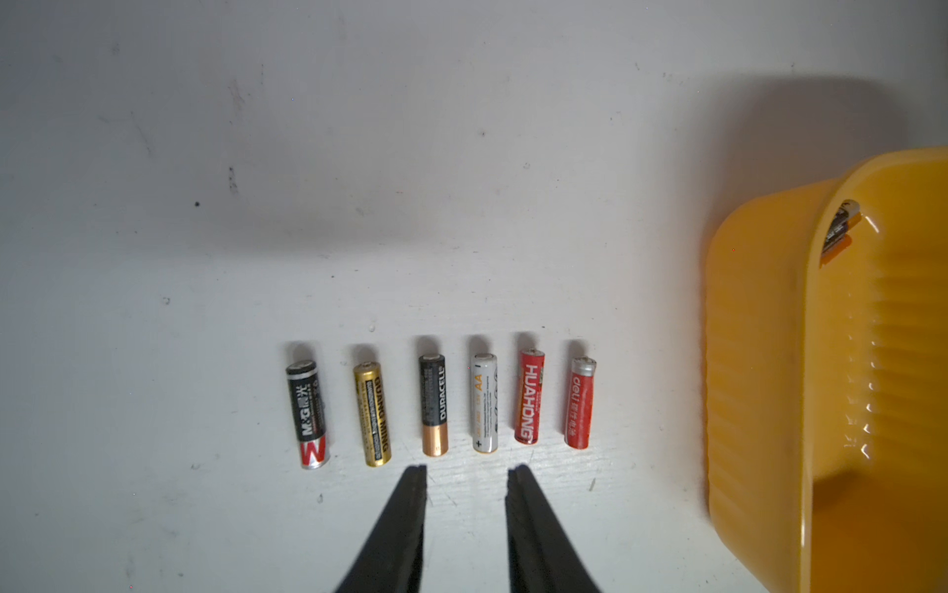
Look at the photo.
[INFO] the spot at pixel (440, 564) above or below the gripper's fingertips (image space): Below
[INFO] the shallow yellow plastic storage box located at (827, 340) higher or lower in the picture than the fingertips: Higher
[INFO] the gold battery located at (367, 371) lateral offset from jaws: Left: 2.0 inches
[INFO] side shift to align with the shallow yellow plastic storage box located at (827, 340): Right: 9.8 inches
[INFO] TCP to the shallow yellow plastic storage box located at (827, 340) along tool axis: 5.0 inches
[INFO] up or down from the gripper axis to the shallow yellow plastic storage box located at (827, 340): Down
